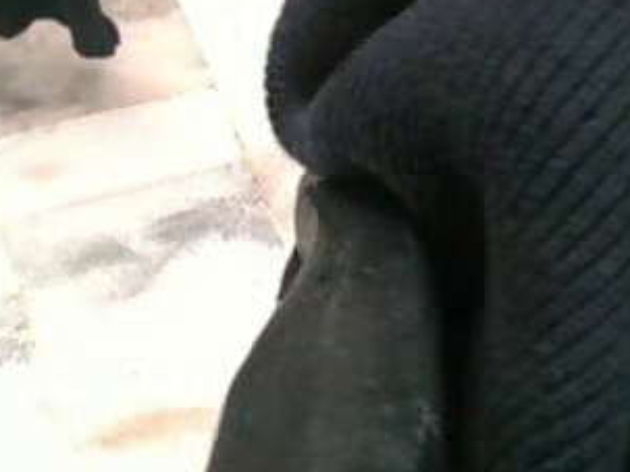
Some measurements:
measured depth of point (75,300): 37 inches.
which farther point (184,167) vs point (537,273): Point (184,167).
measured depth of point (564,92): 2 inches.
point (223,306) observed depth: 36 inches.
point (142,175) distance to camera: 39 inches.
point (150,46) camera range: 42 inches.
